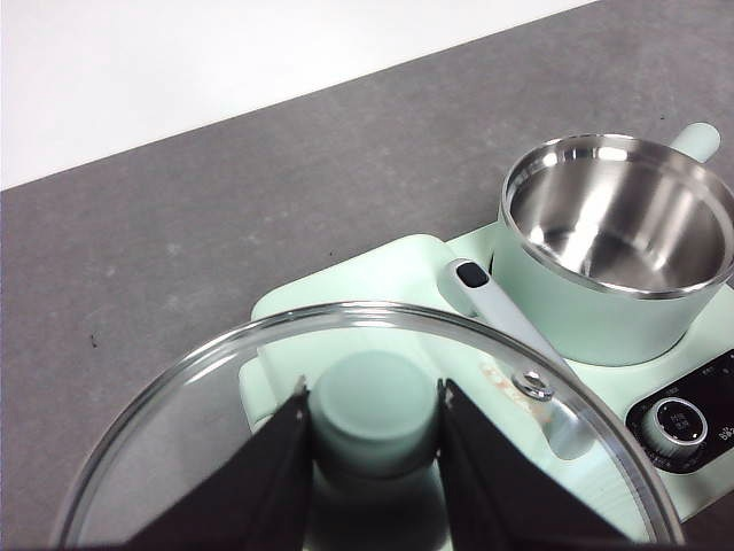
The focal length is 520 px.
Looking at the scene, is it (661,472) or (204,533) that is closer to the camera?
(204,533)

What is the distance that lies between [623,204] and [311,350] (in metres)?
0.342

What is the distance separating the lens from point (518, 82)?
71.7 cm

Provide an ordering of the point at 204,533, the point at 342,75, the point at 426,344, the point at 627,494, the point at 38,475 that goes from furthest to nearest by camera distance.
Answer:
the point at 342,75 → the point at 38,475 → the point at 426,344 → the point at 627,494 → the point at 204,533

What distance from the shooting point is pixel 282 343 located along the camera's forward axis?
0.177 m

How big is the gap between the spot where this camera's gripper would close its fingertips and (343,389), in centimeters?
1.8

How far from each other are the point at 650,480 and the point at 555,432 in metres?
0.028

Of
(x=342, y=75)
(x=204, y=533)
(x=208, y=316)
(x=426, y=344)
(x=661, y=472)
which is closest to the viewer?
(x=204, y=533)

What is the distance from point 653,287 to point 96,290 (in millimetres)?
502

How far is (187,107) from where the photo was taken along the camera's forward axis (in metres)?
0.657

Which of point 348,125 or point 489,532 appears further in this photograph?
point 348,125

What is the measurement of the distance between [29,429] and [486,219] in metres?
0.458

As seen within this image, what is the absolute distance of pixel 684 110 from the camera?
25.96 inches

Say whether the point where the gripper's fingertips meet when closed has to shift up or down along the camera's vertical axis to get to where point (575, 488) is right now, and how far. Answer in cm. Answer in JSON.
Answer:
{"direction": "down", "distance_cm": 3.1}

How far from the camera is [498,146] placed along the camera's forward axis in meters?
0.630

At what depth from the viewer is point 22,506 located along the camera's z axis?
383 mm

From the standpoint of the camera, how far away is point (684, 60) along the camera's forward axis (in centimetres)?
73.4

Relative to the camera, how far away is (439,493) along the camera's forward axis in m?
0.110

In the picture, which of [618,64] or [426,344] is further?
[618,64]

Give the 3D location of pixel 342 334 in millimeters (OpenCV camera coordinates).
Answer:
(-12, 20, 180)

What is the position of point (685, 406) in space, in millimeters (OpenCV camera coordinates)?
(197, 83, 333)

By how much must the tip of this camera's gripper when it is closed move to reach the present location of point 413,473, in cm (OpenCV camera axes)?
(0.7, 1.0, -2.0)

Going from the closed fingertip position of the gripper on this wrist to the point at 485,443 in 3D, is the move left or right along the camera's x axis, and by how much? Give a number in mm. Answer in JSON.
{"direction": "right", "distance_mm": 18}

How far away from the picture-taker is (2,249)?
1.818ft

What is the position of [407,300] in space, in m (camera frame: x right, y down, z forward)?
(0.023, 0.018, 0.380)

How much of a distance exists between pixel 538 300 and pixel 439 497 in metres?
0.267
